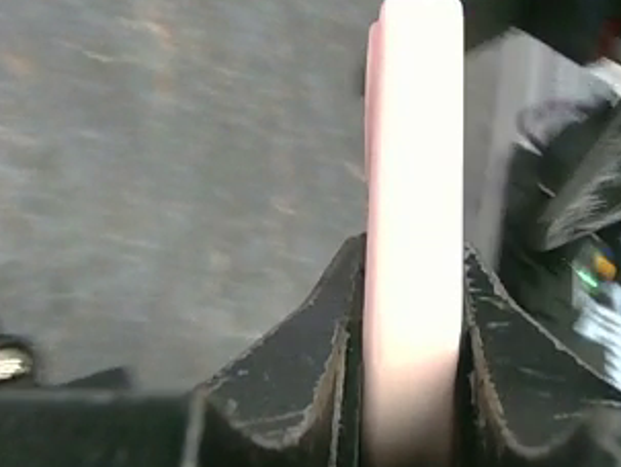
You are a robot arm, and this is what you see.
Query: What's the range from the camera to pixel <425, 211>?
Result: About 101 mm.
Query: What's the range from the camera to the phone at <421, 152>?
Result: About 103 mm.
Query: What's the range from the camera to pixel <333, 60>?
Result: About 697 mm.
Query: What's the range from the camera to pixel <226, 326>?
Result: About 528 mm.
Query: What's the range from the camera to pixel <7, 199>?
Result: About 538 mm.
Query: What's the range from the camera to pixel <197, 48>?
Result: About 659 mm.
